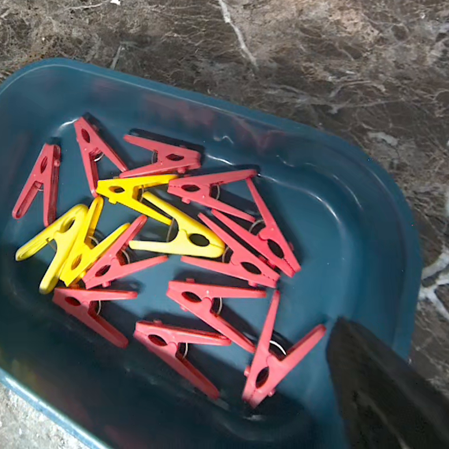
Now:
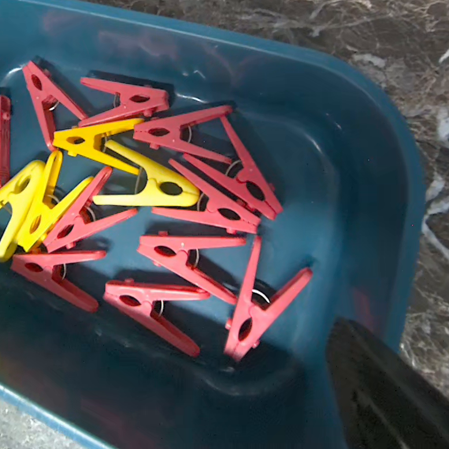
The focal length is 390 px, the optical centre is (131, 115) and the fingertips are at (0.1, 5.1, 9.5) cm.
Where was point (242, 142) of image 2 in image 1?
[264, 203]
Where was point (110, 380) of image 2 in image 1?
[136, 412]
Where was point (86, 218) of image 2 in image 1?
[121, 261]
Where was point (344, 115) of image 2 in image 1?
[356, 187]
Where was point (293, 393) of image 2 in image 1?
[305, 443]
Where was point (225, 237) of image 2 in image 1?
[247, 289]
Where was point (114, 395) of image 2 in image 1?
[139, 426]
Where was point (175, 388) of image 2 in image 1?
[195, 428]
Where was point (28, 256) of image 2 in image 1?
[68, 290]
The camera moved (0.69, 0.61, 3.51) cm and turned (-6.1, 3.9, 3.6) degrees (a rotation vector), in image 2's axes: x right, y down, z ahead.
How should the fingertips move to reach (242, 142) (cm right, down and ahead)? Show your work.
Match in image 1: (264, 203)
Lens distortion: small, but non-square pixels can throw off triangulation
Estimated depth ≈ 21.1 cm
Right of the camera = (x - centre x) * depth / focal length = (242 - 131) * 21.1 / 390 = 6.0 cm
Down from the camera = (y - centre y) * depth / focal length = (142 - 115) * 21.1 / 390 = 1.5 cm
Offset = (right, down, depth) - fingertips = (6.0, 1.5, 21.1) - (0.1, 5.1, 9.5) = (5.9, -3.6, 11.6) cm
Between the fingers? no
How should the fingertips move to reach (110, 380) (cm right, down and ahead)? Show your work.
Match in image 1: (136, 412)
Lens distortion: small, but non-square pixels can throw off triangulation
Estimated depth ≈ 18.7 cm
Right of the camera ≈ -1.0 cm
Down from the camera ≈ 11.9 cm
Offset = (right, down, depth) - fingertips = (-1.0, 11.9, 18.7) - (0.1, 5.1, 9.5) = (-1.1, 6.8, 9.2) cm
Between the fingers? no
